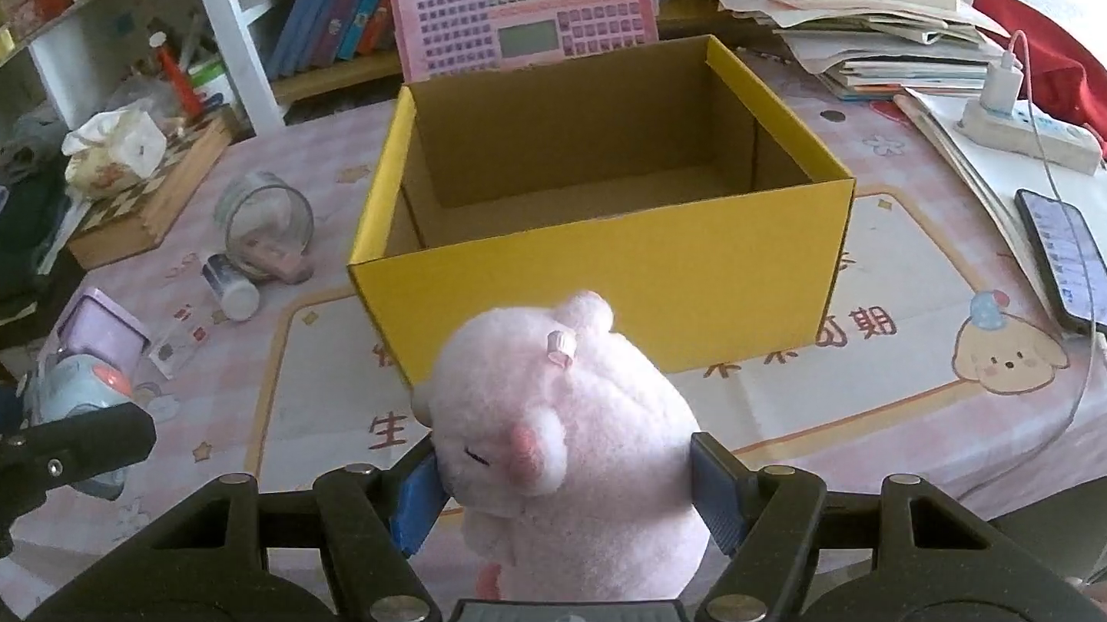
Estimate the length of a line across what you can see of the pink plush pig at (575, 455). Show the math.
Physical size ~ 5.7 cm
Edge pixels: (456, 498), (692, 414)
Size in the image = sqrt((692 - 456)**2 + (498 - 414)**2) = 251 px
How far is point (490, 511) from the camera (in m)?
0.119
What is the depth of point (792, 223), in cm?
25.8
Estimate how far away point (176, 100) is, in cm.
65.1
